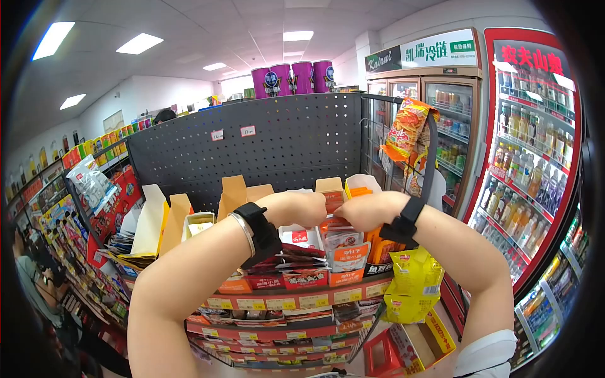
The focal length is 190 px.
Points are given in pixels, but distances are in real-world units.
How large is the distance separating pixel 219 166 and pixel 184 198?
13.8 centimetres

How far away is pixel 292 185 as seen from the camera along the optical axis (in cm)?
56.0

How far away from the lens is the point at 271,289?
35.8 centimetres

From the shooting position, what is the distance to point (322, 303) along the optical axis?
0.36 meters

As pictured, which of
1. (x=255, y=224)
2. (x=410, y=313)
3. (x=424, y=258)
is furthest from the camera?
(x=410, y=313)

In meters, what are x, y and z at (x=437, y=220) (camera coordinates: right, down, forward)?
(0.172, 0.041, 0.196)

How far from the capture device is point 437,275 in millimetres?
266

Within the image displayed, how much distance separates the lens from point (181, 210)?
448mm

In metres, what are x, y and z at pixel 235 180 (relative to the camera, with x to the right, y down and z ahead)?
(-0.166, -0.019, 0.477)

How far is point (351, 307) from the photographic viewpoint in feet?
1.52

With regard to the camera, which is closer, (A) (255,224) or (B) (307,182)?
(A) (255,224)

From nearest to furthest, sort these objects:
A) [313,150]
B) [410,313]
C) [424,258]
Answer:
1. [424,258]
2. [410,313]
3. [313,150]

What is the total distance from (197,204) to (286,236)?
329mm

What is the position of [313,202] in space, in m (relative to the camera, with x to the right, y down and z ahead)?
(0.018, 0.019, 0.269)

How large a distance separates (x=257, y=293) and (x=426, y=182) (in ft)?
1.25

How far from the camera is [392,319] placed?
13.18 inches

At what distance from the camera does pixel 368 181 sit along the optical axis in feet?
1.56

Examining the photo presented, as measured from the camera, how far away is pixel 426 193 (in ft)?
0.88

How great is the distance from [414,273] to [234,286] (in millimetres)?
349

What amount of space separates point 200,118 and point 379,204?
472 mm

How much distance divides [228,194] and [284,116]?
0.814ft

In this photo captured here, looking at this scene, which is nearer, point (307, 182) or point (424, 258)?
point (424, 258)
